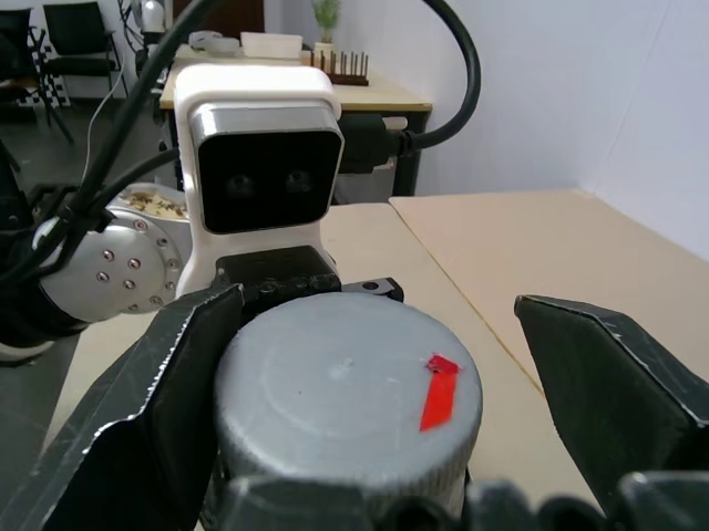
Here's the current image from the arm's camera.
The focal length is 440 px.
[INFO] depth order pixel (36, 281) vs the lid near (346, 402) - farther: Pixel (36, 281)
[INFO] foreground pick, pixel (140, 103) vs pixel (422, 355): Pixel (422, 355)
[INFO] deeper of pixel (448, 373) and pixel (329, 166): Pixel (329, 166)
[INFO] pixel (325, 441) range from camera: 66 mm
[INFO] depth of pixel (167, 321): 70 mm
[INFO] est. distance the lid near (346, 402) to pixel (325, 441): 8 mm
